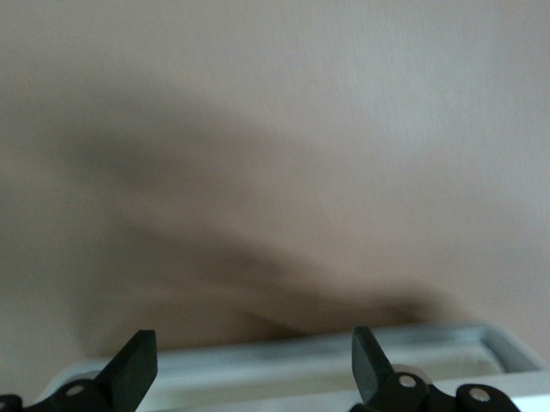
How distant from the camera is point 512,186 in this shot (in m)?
0.19

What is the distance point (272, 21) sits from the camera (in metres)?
0.16

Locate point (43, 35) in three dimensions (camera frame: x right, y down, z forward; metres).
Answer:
(-0.115, -0.085, 0.162)

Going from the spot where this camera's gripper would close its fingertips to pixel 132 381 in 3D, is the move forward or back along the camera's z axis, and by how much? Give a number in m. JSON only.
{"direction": "back", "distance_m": 0.039}

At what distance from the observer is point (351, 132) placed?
0.593 feet

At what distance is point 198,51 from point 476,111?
0.15m

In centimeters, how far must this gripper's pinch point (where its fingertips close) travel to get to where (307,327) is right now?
6.4

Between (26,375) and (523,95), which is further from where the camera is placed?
(26,375)

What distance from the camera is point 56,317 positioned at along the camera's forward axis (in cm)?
21.2

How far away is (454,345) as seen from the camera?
0.684 ft

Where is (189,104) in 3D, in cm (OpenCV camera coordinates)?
(-4.6, -5.5, 17.4)

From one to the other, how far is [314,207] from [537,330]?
18.0 cm

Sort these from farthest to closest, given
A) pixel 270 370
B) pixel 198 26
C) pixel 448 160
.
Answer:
1. pixel 270 370
2. pixel 448 160
3. pixel 198 26

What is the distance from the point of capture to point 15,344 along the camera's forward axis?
21.8cm

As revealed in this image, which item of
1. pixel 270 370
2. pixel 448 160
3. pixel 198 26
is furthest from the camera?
pixel 270 370

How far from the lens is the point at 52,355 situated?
221 millimetres

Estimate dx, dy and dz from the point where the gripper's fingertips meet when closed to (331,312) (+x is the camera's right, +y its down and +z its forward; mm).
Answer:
(45, 5, 51)

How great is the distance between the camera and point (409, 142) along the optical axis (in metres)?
0.18

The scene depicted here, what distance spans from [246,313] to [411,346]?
4.14 inches

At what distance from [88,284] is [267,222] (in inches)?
4.68

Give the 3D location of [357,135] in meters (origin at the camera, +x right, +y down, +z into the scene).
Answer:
(0.043, -0.041, 0.181)

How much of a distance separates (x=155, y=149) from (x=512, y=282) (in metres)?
0.23

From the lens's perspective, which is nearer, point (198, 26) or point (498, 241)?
point (198, 26)

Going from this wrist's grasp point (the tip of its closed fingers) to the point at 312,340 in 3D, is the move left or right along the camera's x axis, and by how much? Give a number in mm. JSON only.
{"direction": "right", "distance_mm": 33}

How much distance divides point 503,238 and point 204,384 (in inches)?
8.08

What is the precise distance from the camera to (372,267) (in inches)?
8.15

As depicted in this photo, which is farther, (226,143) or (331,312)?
(331,312)
